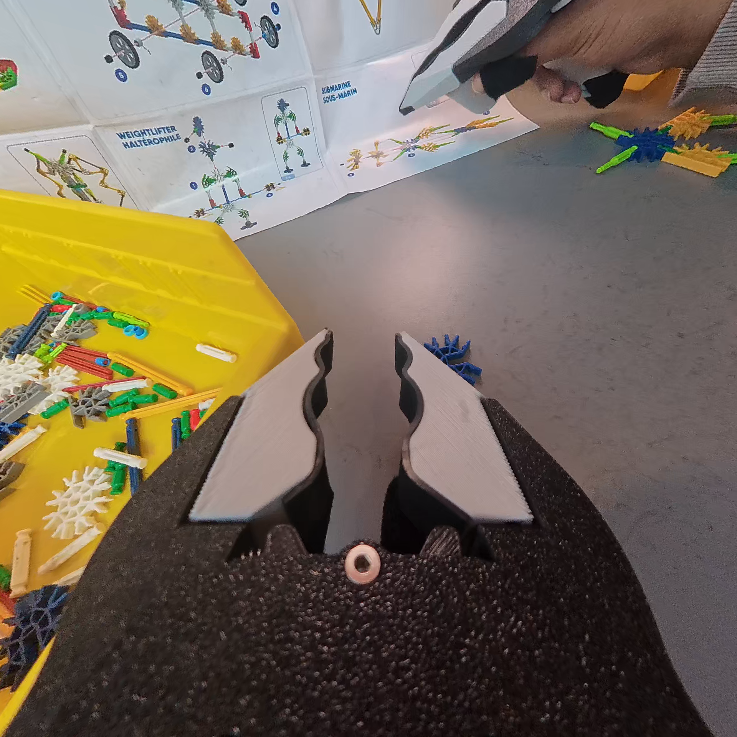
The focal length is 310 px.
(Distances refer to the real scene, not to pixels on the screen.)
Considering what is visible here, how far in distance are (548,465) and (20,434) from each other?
30.3 cm

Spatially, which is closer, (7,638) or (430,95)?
(7,638)

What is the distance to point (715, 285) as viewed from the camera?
0.181 m

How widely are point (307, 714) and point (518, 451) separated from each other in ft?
0.210

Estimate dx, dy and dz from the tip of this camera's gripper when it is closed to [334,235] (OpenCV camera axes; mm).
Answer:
(-29, -101, 114)

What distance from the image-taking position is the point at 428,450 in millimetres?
78

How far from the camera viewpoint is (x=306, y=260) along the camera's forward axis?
0.845 feet

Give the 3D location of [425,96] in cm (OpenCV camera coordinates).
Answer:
(4.7, -22.6, 25.8)

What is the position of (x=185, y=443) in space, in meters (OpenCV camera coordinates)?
(-0.046, 0.019, 0.078)

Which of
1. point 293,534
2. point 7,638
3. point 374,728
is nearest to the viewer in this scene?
point 374,728

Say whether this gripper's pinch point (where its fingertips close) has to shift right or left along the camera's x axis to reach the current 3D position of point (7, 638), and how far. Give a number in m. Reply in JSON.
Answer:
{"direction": "left", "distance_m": 0.169}

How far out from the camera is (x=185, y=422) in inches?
7.50

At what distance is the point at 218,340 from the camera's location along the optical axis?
8.22 inches

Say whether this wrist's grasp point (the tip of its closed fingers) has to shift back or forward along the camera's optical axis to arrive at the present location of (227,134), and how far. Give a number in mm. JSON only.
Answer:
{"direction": "forward", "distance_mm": 133}

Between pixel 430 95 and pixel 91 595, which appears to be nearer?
pixel 91 595

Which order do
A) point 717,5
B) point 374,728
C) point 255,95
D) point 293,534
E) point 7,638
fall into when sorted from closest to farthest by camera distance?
point 374,728, point 293,534, point 7,638, point 717,5, point 255,95

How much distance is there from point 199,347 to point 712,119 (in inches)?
16.68

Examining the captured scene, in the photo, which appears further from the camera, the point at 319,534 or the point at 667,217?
the point at 667,217

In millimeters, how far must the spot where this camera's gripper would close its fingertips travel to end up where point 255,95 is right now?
275

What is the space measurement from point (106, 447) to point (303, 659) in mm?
204

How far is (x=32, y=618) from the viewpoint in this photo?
145 mm

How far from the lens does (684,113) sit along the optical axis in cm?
26.3

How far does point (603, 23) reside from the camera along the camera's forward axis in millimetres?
199

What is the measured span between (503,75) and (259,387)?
289 millimetres

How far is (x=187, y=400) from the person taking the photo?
0.648 ft

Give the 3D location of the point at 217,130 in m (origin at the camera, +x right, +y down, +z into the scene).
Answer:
(-0.136, -0.214, 0.278)

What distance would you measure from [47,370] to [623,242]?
1.413ft
